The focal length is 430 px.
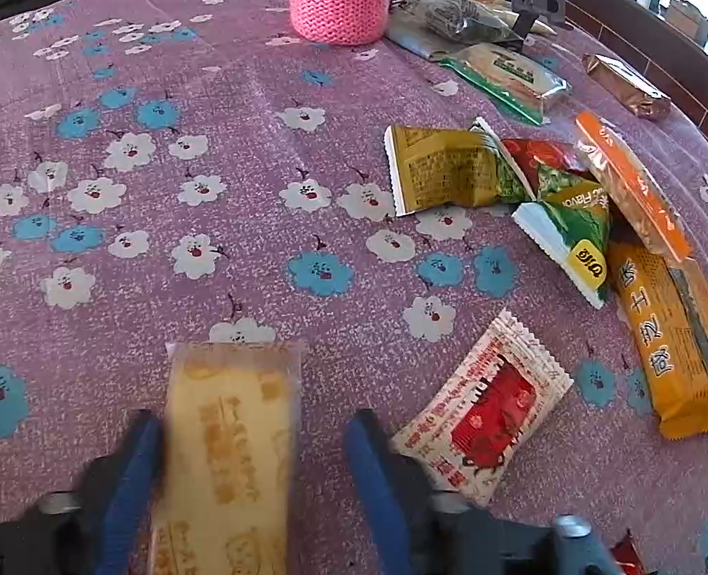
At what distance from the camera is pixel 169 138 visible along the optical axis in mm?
185

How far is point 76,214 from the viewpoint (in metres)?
0.154

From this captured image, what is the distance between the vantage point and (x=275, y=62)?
0.252 meters

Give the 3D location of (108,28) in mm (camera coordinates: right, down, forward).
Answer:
(-204, -242, 295)

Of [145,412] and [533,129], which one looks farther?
[533,129]

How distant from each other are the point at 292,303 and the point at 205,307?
30 millimetres

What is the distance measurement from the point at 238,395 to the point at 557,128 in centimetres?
27.1

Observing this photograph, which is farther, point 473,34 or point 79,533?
point 473,34

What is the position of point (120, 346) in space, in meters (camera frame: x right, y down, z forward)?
(-0.075, 0.019, 0.126)

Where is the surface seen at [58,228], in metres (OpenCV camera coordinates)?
(-0.120, -0.027, 0.148)

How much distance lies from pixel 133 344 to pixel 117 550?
0.078 metres

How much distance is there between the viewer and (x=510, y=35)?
1.094ft

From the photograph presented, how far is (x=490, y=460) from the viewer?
116 millimetres

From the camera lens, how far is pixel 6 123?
0.158 metres

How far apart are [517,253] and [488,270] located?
0.071 ft

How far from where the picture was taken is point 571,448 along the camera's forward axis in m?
0.134

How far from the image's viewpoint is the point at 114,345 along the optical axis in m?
0.125

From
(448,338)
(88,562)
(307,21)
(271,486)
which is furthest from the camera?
(307,21)

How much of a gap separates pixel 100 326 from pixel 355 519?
103 millimetres

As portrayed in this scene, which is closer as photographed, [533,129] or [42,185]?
[42,185]

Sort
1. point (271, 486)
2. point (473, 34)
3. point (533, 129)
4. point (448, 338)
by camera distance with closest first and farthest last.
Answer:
point (271, 486) → point (448, 338) → point (533, 129) → point (473, 34)

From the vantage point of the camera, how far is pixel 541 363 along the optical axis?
0.145 meters

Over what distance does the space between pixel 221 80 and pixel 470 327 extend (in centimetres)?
17.7
